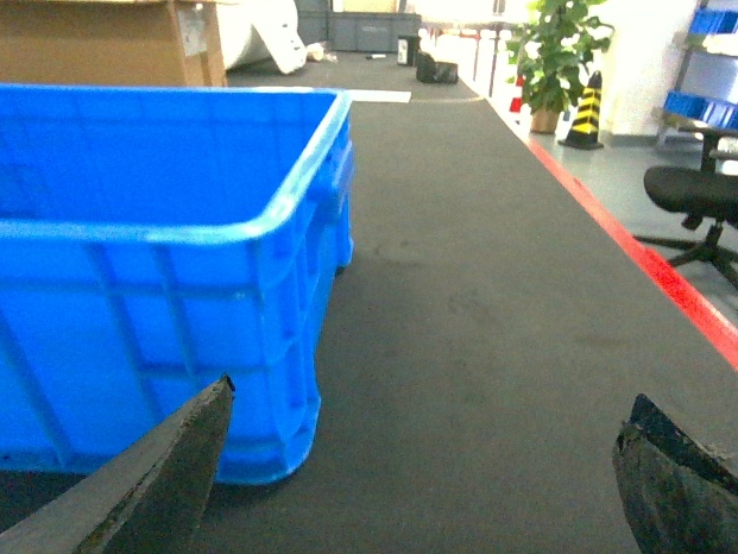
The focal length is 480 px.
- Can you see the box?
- Yes
